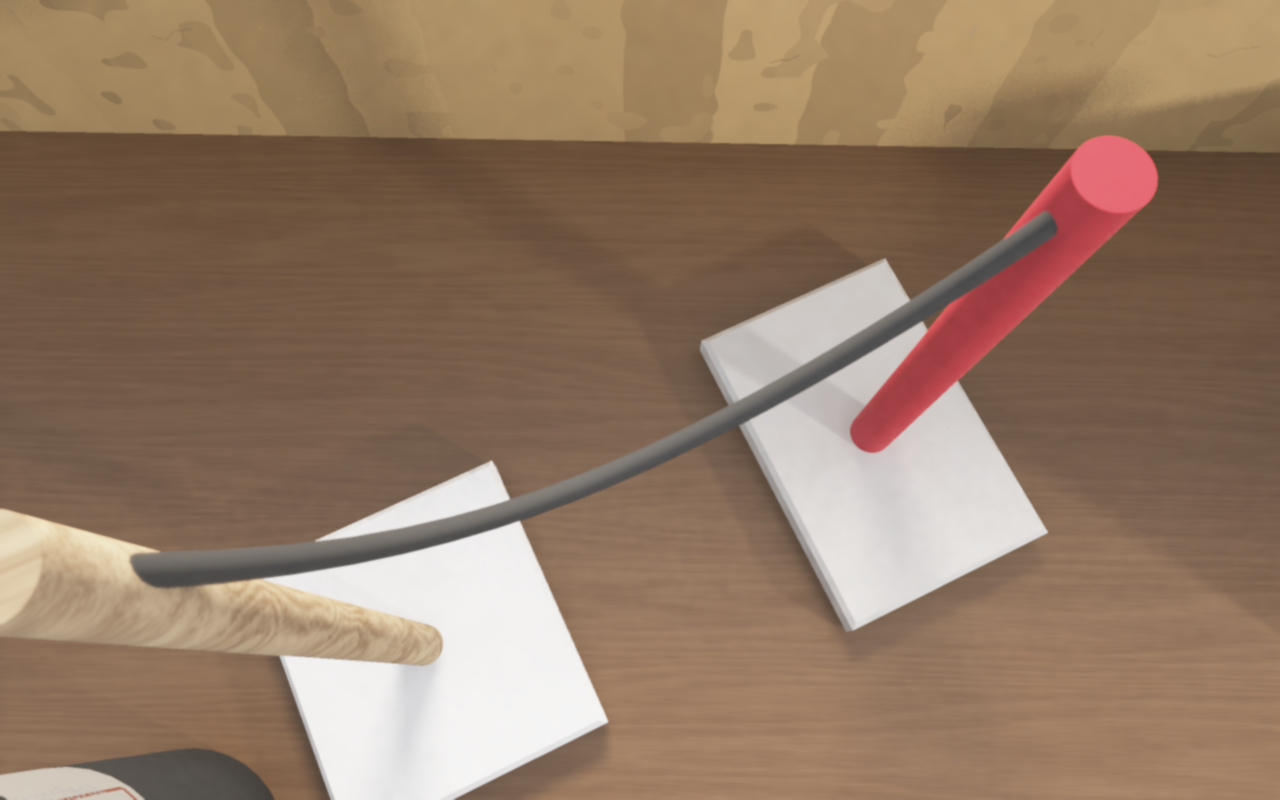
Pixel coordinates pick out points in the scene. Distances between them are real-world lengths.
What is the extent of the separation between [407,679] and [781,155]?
26.3cm

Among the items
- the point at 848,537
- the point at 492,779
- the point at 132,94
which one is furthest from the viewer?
the point at 132,94

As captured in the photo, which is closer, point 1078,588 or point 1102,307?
point 1078,588

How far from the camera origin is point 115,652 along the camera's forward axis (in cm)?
35.9

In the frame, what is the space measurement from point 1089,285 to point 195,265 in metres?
0.38

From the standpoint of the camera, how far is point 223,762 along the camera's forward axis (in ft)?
1.11

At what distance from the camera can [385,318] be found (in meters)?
0.40

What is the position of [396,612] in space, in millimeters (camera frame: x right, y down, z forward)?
(-89, 77, 349)

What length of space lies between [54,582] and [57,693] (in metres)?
0.29

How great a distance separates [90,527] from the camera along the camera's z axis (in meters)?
0.37

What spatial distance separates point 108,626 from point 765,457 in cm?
26.5

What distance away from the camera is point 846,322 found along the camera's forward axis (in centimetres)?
38.1

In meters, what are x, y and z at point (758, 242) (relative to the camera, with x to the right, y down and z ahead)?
(0.050, -0.067, 0.407)

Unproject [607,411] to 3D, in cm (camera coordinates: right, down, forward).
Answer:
(-1.3, 0.5, 38.6)

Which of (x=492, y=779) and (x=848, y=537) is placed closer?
(x=492, y=779)

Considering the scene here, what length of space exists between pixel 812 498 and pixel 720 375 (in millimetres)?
59

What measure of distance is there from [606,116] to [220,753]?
288 millimetres

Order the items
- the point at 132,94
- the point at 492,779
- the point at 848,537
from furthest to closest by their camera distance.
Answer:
the point at 132,94
the point at 848,537
the point at 492,779

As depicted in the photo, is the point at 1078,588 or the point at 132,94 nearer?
the point at 1078,588

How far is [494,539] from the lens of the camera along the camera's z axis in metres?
0.36

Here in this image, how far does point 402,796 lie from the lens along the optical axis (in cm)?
33.2

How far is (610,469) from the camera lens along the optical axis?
221 mm

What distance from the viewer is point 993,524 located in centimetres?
35.9
